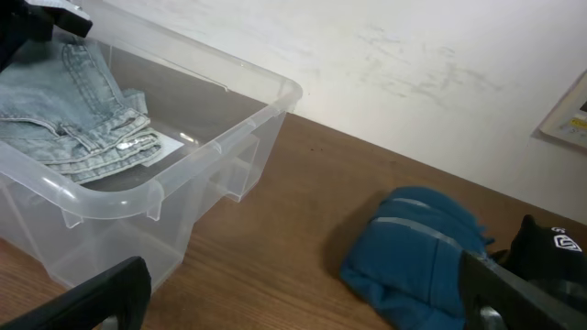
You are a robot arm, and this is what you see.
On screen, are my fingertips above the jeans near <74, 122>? no
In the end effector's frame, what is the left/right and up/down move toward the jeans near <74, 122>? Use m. left by 0.245 / down by 0.024
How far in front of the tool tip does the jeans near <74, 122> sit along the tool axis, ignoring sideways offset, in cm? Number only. 24.8
